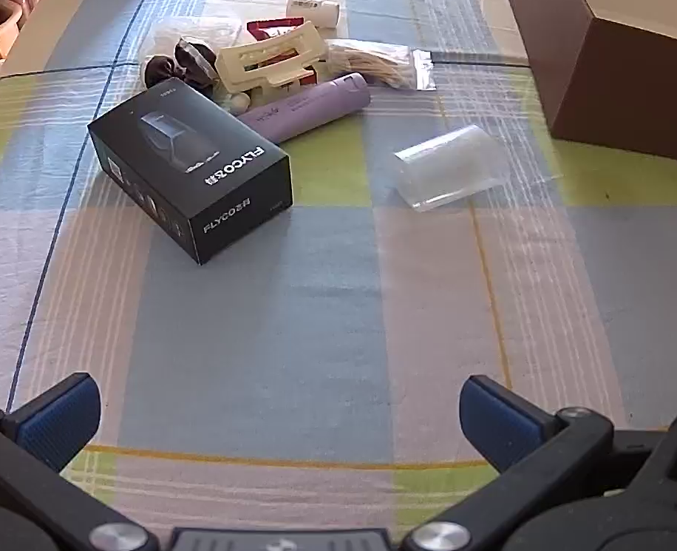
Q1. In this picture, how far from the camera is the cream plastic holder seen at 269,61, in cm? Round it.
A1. 41cm

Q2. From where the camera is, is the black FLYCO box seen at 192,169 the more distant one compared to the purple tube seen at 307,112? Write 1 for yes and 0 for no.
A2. 0

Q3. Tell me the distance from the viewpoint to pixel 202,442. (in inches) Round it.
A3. 11in

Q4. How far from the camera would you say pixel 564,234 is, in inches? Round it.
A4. 14in

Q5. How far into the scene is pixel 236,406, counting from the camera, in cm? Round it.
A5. 29cm

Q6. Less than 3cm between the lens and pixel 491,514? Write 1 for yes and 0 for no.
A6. 0

